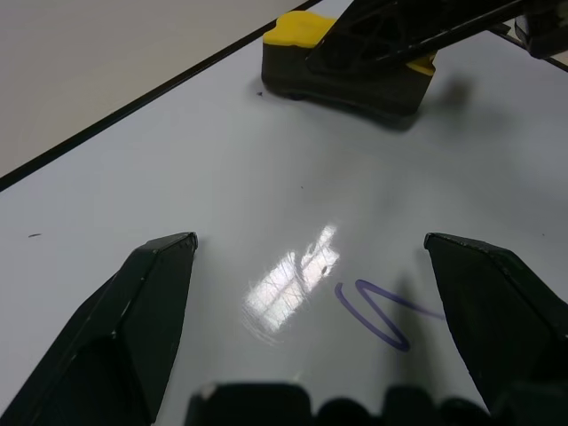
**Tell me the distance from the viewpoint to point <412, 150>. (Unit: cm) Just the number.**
14.9

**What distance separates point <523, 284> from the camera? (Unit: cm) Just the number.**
6.6

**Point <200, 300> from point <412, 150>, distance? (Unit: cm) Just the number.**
10.7

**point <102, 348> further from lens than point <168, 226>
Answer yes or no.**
No

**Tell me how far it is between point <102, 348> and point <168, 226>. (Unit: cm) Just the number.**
5.7

